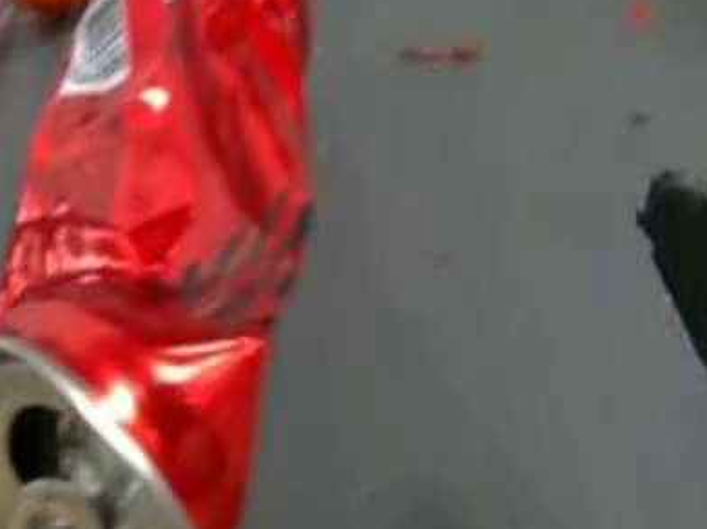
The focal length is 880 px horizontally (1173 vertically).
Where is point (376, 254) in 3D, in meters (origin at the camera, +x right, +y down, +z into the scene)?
(0.004, -0.002, 0.216)

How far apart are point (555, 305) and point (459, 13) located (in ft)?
0.339

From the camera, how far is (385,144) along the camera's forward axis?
0.243m

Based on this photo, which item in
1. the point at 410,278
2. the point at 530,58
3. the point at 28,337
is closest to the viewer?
the point at 28,337

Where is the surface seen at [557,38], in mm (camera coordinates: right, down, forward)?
(60, -52, 276)

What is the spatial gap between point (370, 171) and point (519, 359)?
0.193 feet

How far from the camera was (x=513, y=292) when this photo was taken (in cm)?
20.9

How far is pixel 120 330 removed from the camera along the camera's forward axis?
126mm

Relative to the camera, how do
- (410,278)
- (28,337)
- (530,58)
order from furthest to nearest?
(530,58) → (410,278) → (28,337)

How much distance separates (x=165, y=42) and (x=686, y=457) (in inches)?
4.84

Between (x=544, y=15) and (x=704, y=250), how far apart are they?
17.6cm

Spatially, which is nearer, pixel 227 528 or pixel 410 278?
pixel 227 528

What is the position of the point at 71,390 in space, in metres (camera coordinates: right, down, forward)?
(-0.039, 0.013, 0.117)

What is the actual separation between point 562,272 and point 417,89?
6.7 cm

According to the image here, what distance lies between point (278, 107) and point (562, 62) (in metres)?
0.121

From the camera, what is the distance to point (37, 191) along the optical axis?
0.611 feet

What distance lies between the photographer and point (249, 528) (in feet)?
0.556

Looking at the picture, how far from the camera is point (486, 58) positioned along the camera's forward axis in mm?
269

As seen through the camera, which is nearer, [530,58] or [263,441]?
[263,441]

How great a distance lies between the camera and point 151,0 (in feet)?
0.656

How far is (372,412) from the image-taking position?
0.615ft

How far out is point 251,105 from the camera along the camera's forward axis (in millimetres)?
174

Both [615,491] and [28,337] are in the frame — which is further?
[615,491]
